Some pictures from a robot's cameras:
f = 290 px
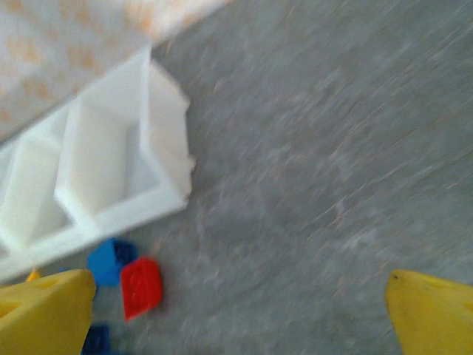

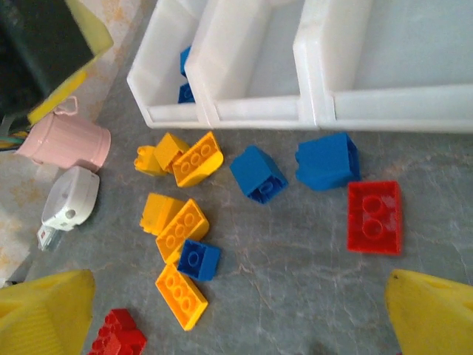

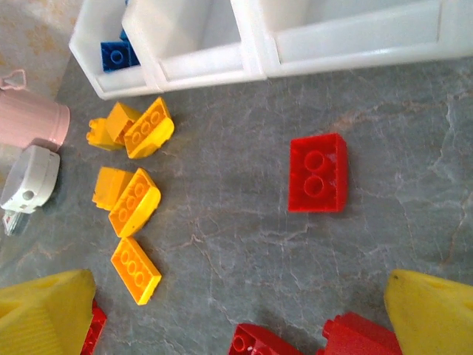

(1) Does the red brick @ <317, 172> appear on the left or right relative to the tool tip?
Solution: right
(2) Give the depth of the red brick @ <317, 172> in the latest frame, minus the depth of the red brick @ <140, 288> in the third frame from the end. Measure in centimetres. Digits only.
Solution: -9.3
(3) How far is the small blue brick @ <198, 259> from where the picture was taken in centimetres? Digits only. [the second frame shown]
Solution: 27.2
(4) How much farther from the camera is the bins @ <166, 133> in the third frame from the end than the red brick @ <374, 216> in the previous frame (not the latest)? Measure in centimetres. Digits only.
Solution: 10.6
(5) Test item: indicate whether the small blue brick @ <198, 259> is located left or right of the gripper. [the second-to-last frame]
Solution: left
